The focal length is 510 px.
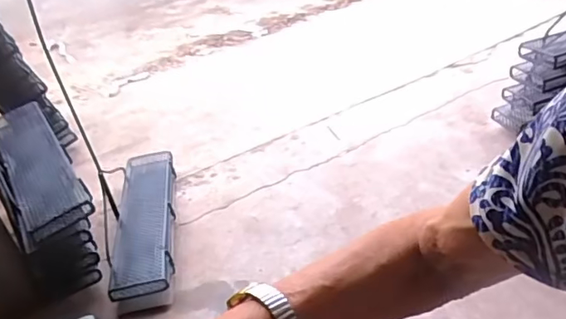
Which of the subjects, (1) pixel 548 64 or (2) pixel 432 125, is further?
(2) pixel 432 125

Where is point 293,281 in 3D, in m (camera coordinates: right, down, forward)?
(0.007, 0.084, 0.353)

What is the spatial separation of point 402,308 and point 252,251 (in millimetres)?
1084

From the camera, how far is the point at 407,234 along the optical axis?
383 mm

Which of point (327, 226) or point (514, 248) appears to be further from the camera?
point (327, 226)

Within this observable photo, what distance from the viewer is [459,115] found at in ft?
6.357

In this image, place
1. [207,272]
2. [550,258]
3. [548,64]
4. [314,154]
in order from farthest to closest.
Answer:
[314,154], [548,64], [207,272], [550,258]

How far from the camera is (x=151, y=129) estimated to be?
215.9 cm

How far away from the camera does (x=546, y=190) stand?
266 mm

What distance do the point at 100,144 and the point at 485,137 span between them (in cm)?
154.7

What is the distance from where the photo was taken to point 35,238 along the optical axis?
117.7 cm

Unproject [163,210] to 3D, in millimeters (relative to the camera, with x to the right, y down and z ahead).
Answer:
(-372, 159, 1592)

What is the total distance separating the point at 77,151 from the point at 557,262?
1995 mm

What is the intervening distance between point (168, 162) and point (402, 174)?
2.603 ft

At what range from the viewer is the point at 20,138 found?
1596 mm

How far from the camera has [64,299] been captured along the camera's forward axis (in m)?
1.330

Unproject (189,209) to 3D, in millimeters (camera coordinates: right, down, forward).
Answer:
(-300, 161, 1638)

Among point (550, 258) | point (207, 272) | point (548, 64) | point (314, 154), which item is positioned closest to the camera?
point (550, 258)

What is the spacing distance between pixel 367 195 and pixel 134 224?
0.728 m

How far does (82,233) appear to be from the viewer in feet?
4.096

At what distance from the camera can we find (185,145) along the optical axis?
196.6 centimetres

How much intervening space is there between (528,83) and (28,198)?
146.0cm
